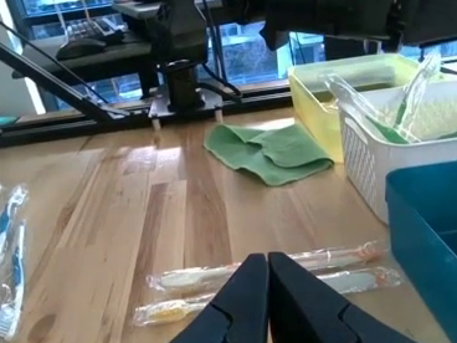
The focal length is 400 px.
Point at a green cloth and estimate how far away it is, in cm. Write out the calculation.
Position in the image: (280, 153)
Endpoints: (215, 155), (327, 155)
Span in pixels = 327 - 215 = 112 px
True span ~ 15.0 cm
Distance = focal length * true span / span in pixels = 400 * 15.0 / 112 = 53.6 cm
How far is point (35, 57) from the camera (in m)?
1.03
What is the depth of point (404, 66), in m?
0.66
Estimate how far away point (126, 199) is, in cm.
47.5
